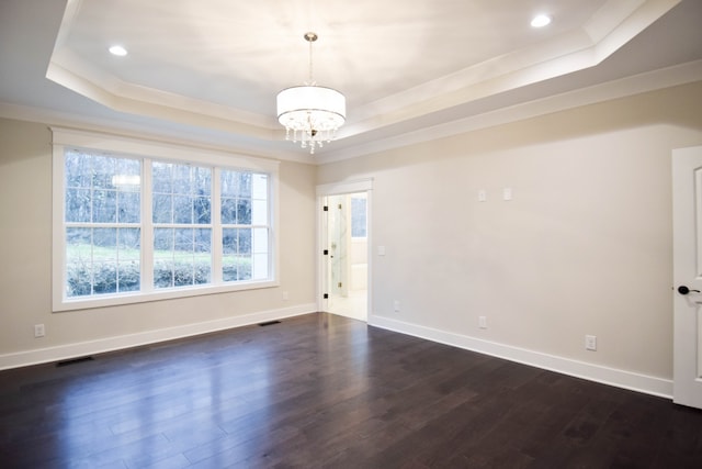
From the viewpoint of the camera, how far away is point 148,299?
15.0ft

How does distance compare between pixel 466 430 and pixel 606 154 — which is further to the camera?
pixel 606 154

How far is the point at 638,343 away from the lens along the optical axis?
3111mm

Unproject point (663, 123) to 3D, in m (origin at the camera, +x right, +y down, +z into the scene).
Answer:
(2.59, -0.92, 2.99)

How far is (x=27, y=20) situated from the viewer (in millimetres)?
2242

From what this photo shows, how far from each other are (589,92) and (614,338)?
2.25m

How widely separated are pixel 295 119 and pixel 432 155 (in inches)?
87.1

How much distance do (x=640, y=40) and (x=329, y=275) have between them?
5031mm

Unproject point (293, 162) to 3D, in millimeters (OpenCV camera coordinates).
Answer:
(-975, -1226, 6094)

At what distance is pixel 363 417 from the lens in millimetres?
2691

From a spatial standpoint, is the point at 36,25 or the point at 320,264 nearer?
the point at 36,25

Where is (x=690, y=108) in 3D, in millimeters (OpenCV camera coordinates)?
(2713, -1008, 2877)

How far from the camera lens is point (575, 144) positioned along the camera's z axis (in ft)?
11.3

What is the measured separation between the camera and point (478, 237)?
13.7 ft

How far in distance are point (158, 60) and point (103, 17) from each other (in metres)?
0.69

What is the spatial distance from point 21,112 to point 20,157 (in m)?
0.47

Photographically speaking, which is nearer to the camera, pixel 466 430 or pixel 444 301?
pixel 466 430

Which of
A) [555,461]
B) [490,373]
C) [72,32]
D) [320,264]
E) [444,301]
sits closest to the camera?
[555,461]

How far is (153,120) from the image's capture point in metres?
4.22

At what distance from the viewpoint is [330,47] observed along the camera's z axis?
3.11 metres

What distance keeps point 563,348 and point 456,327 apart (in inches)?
46.0

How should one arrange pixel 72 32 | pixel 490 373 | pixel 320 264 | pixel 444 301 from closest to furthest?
pixel 72 32, pixel 490 373, pixel 444 301, pixel 320 264

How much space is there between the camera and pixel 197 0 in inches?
96.0
